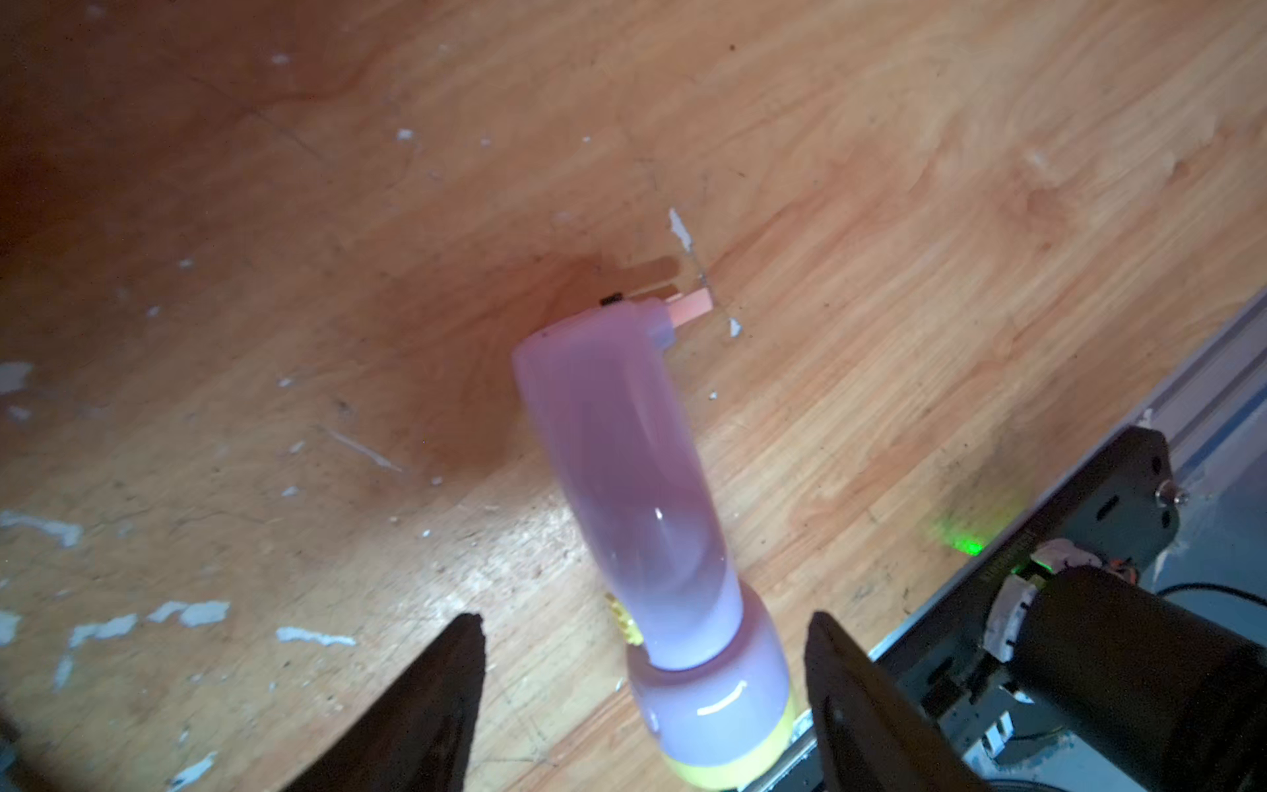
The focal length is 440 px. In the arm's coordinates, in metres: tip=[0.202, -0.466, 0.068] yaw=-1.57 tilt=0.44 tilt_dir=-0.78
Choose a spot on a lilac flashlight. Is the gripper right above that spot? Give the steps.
Lilac flashlight: at (631, 480)
Going straight down, the gripper lands at: (624, 595)
Gap right in the picture ≈ 0.002 m
Gap up in the picture ≈ 0.028 m
Picture right, in the arm's axes = (cos(yaw), sin(yaw)) = (cos(-1.57), sin(-1.57)) = (0.001, -1.000)
Picture up, in the arm's axes = (-sin(yaw), cos(yaw)) = (1.000, 0.001)
Move = gap right × picture right + gap up × picture up = 0.002 × (0.001, -1.000) + 0.028 × (1.000, 0.001) = (0.028, -0.002) m
New position = tip + move = (0.202, -0.466) + (0.028, -0.002) = (0.230, -0.468) m
Distance to move = √(0.028² + (-0.002)²) = 0.028 m
Lined up (within 0.02 m)? 0.028 ≥ 0.02, so no
